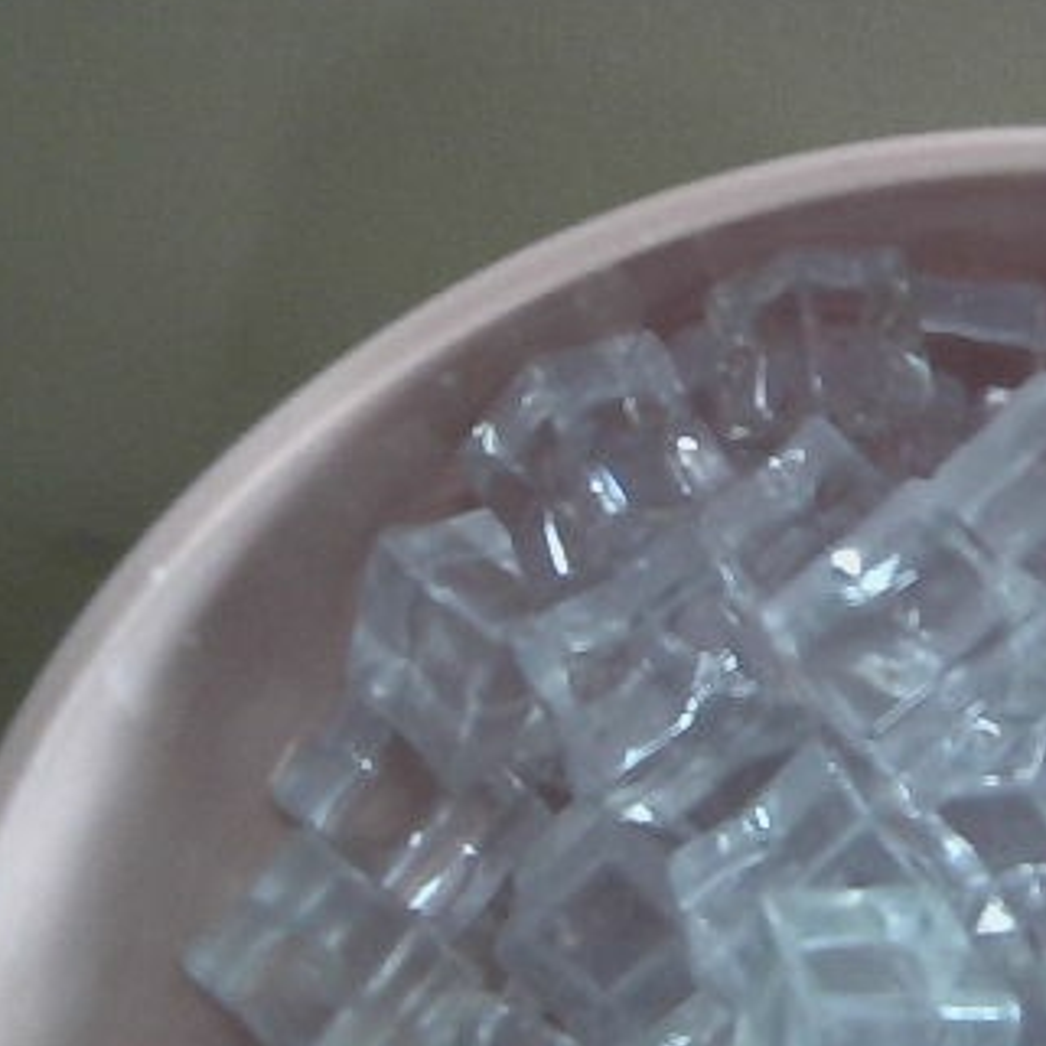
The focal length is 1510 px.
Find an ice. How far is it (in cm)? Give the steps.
Pixel: (878, 1005)
Edge pixels: (751, 993), (1008, 993)
Size in pixels = 1008 − 751 = 257 px
Real size ≈ 2.6 cm
Distance from the camera = focal length × real size ÷ size in pixels = 1510 × 2.6 ÷ 257 = 15.3 cm
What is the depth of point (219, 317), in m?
0.221
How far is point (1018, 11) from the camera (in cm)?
21.8
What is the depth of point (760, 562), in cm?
15.9
